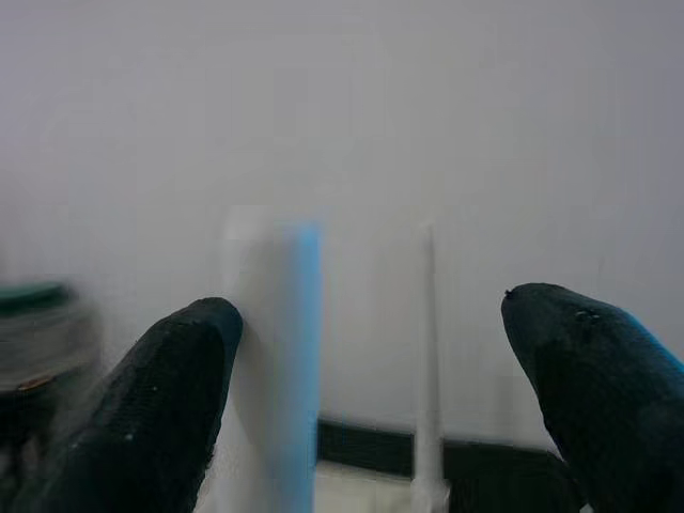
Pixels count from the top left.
Question: Given the spot at pixel (x=228, y=333) and the spot at pixel (x=594, y=332), return the one closer to the camera.
Answer: The spot at pixel (x=594, y=332)

Question: I want to know how far the spot at pixel (x=142, y=379) is from the camera. I need it in centimetres.
Answer: Approximately 6.4 cm

Question: So how far away from us is the spot at pixel (x=286, y=385) in this picture? I need it in centimetres.
Answer: Approximately 10.5 cm

Question: What's the distance to the spot at pixel (x=545, y=311) from the camera position? I need it in centimetres.
Answer: Approximately 8.3 cm

Question: What's the range from the camera to the spot at pixel (x=260, y=324)? I need it in centimetres.
Answer: Approximately 10.2 cm

Question: What's the range from the camera to the spot at pixel (x=288, y=464)? I need it in centimetres.
Answer: Approximately 10.6 cm

Question: I need the actual distance from the spot at pixel (x=142, y=379) to the spot at pixel (x=228, y=333), not the on-screen one. I need it in centimetres.
Answer: Approximately 2.7 cm

